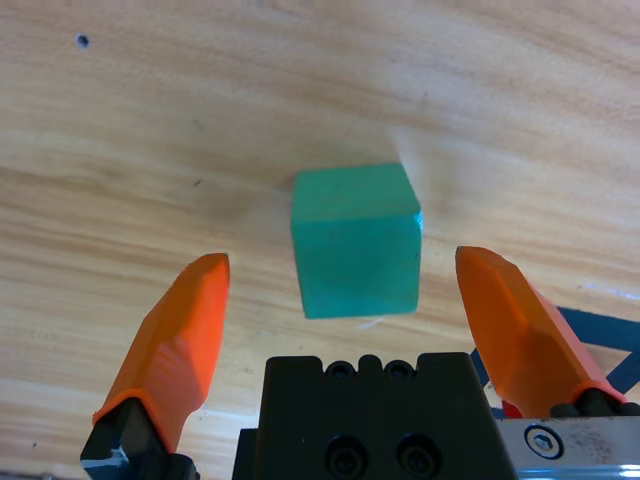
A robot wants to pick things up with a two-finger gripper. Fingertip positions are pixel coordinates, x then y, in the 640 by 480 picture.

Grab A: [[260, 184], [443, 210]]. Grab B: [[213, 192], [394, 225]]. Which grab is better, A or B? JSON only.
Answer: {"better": "A", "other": "finger_hits_object"}

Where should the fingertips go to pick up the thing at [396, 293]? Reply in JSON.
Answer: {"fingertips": [[273, 231], [435, 218]]}

